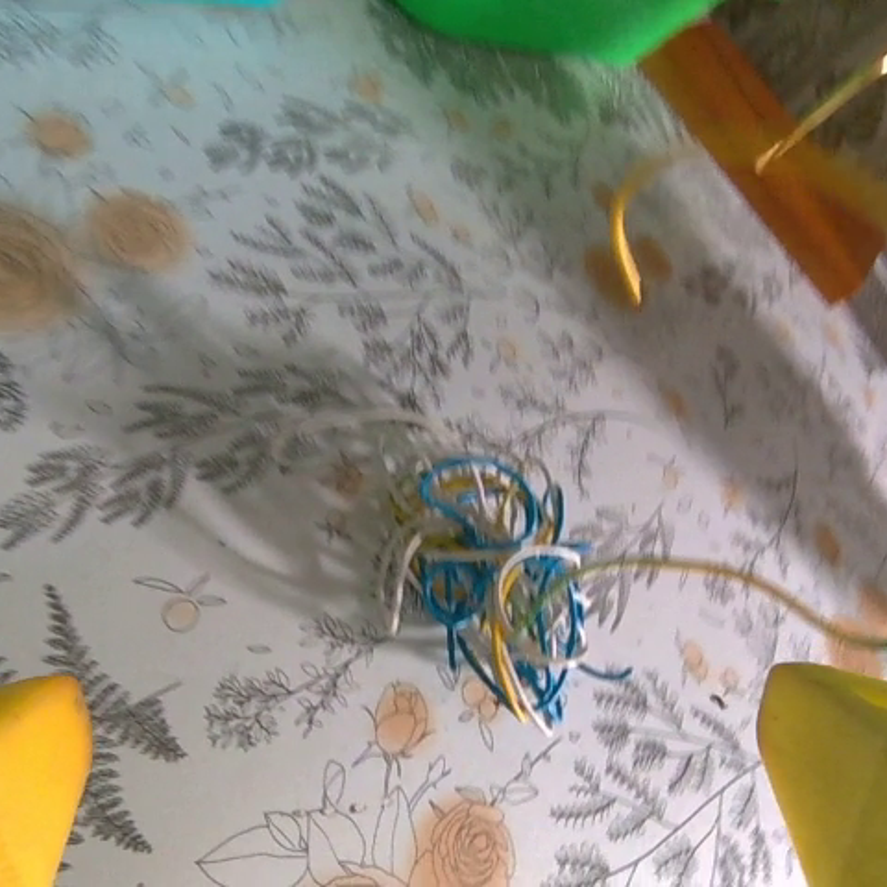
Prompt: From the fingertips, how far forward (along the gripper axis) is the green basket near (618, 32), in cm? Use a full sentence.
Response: The axial distance from the jaws to the green basket near (618, 32) is 38.1 cm.

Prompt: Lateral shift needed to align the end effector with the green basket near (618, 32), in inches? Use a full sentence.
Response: To line the gripper up with the green basket near (618, 32), it needs to move 4.4 in right.

